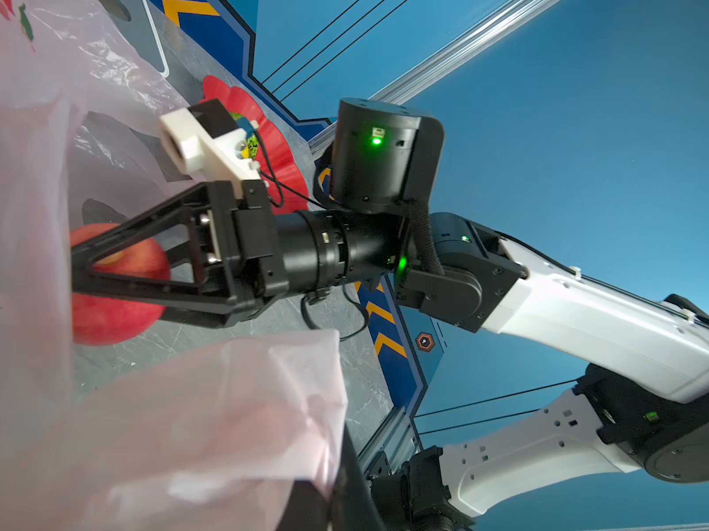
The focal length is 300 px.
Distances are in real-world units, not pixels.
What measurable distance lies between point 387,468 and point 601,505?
426mm

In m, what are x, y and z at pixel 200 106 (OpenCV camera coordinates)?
(-0.107, -0.103, 0.196)

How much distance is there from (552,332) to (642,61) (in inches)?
29.26

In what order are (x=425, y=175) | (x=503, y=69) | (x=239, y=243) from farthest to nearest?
(x=503, y=69) → (x=425, y=175) → (x=239, y=243)

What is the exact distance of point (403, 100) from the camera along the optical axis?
2.747 feet

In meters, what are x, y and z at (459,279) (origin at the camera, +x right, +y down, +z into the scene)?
(0.068, 0.009, 0.205)

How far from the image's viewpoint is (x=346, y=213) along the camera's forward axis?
8.82 inches

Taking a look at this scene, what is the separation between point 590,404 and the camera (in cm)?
32.1

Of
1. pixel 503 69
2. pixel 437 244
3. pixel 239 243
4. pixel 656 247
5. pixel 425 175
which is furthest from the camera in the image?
pixel 503 69

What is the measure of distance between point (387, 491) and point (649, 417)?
1.029 feet

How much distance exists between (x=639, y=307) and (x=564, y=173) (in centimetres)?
55.8

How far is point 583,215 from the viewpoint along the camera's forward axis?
67.1 centimetres

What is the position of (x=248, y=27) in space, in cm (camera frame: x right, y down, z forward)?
(-20.3, -42.3, 54.5)

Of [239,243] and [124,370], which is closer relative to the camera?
[239,243]

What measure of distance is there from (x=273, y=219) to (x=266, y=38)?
591mm

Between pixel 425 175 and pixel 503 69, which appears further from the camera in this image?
pixel 503 69

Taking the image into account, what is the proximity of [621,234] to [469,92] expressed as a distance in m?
0.450

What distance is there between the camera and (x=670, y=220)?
619 mm

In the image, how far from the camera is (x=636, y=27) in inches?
26.16

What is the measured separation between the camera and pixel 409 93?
82.4 centimetres

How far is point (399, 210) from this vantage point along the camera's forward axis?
0.207 metres

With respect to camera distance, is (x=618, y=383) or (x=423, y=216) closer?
(x=423, y=216)

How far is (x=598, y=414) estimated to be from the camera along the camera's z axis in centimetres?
31.1
